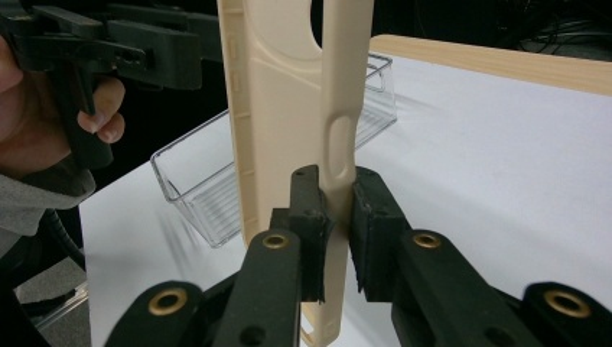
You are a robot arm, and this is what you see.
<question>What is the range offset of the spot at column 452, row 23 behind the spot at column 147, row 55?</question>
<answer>48.5 inches behind.</answer>
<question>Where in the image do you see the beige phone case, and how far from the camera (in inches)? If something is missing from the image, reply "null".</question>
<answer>column 289, row 123, 4.0 inches</answer>
